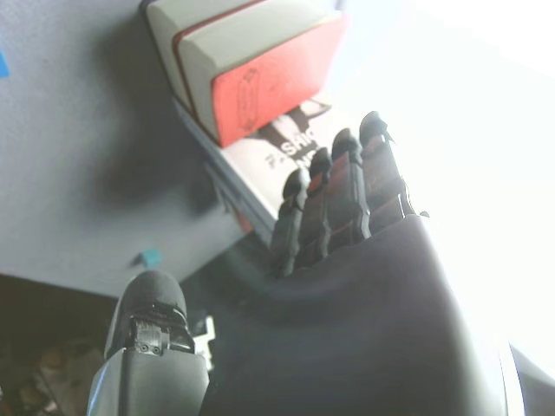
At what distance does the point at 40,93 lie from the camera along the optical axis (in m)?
0.268

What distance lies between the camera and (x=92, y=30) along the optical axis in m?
0.258

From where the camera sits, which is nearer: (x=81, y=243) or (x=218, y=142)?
(x=218, y=142)

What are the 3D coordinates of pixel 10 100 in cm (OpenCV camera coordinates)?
(-26.5, -11.2, 25.6)

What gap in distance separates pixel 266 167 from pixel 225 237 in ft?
1.907

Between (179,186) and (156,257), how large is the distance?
0.211 meters

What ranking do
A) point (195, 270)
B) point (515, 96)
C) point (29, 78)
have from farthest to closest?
1. point (195, 270)
2. point (515, 96)
3. point (29, 78)

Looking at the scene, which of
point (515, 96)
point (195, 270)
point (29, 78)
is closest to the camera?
point (29, 78)

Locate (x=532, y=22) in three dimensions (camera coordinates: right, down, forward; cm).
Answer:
(24.8, -21.1, 29.1)

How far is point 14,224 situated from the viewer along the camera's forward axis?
358mm

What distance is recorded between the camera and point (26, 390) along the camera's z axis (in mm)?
1169

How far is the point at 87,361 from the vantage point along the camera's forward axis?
1.226 metres

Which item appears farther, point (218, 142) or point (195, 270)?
point (195, 270)

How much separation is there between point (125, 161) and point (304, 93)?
267 mm

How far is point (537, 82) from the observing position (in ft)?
1.062

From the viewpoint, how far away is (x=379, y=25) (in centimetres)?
40.8

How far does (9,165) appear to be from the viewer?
298 millimetres

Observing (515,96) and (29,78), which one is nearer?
(29,78)

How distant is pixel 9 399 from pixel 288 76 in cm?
171.7

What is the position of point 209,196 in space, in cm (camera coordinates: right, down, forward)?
(-19.1, -5.5, 62.3)

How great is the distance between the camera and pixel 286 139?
1.169 feet

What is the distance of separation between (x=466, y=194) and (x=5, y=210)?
2.167 feet

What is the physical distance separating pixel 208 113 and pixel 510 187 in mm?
440
